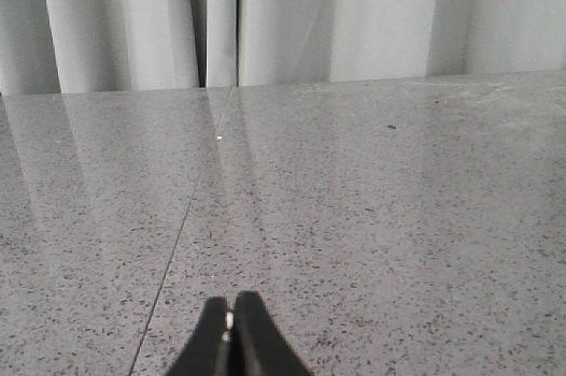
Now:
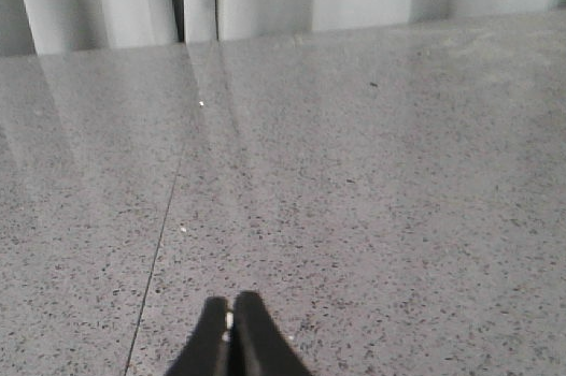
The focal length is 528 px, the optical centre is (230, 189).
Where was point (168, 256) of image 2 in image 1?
[179, 270]
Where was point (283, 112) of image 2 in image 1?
[301, 147]
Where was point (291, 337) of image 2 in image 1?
[306, 351]
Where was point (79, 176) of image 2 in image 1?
[93, 197]
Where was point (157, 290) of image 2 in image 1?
[166, 302]
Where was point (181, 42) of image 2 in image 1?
[202, 86]
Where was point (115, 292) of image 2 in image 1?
[123, 302]
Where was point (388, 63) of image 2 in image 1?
[407, 110]
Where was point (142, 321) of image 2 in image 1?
[149, 330]
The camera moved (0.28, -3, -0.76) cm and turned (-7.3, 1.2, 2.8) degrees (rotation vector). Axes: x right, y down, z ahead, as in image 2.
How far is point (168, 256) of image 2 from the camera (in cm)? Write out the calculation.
Match in image 1: (179, 270)
Lens distortion: small
Corrected for the turn = (179, 270) rotated by (7.3, -1.2, -2.8) degrees = (171, 205)
Parallax in y = 205 - 256 = -51 px
Pixels from centre = 205 - 189 = 16 px
Depth = (focal length × move down - pixels from centre × move ahead) / parallax = (528 × (-3) - 16 × (-0.76)) / (-51) = (-1584 - (-12.16)) / (-51) = -1571.84 / (-51) = 30.8 cm
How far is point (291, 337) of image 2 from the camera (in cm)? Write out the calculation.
Match in image 1: (306, 351)
Lens distortion: small
Corrected for the turn = (306, 351) rotated by (7.3, -1.2, -2.8) degrees = (299, 276)
Parallax in y = 276 - 337 = -61 px
Pixels from centre = 276 - 189 = 87 px
Depth = (focal length × move down - pixels from centre × move ahead) / parallax = (528 × (-3) - 87 × (-0.76)) / (-61) = (-1584 - (-66.12)) / (-61) = -1517.88 / (-61) = 24.9 cm
